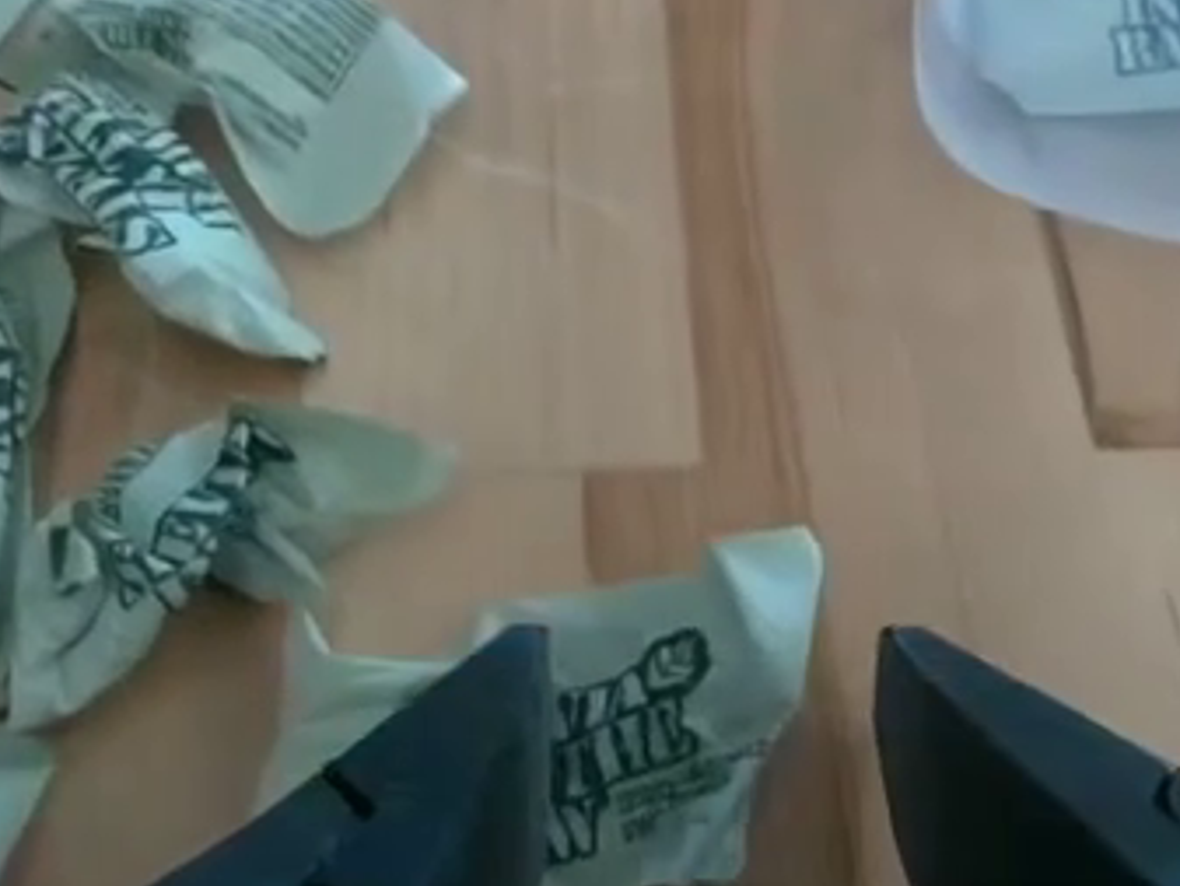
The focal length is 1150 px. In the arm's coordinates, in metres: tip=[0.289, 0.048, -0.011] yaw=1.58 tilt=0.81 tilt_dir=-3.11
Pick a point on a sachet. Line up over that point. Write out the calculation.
Sachet: at (656, 730)
Spot straight below the gripper: (743, 689)
Error right in the image ≈ -0.009 m
Error up in the image ≈ -0.005 m
Image right, in the arm's axes = (cos(yaw), sin(yaw)) = (cos(1.58), sin(1.58)) = (-0.009, 1.000)
Image up, in the arm's axes = (-sin(yaw), cos(yaw)) = (-1.000, -0.009)
Move = error right × image right + error up × image up = -0.009 × (-0.009, 1.000) + (-0.005) × (-1.000, -0.009) = (0.005, -0.009) m
Goal = tip + move = (0.289, 0.048) + (0.005, -0.009) = (0.294, 0.039) m
Length of the move = √(0.005² + (-0.009)²) = 0.010 m
Already lined up (within 0.02 m)? 0.010 < 0.02, so yes
